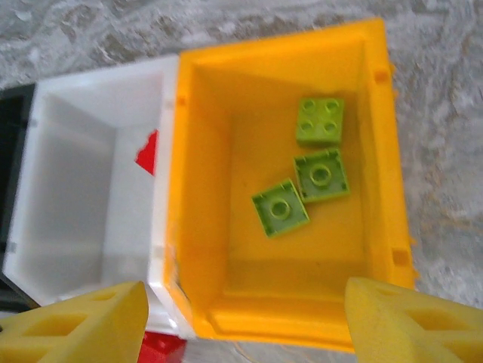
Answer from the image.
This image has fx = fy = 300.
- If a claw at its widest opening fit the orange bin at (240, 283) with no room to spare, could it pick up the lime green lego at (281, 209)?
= yes
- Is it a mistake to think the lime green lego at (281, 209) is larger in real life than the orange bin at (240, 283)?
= yes
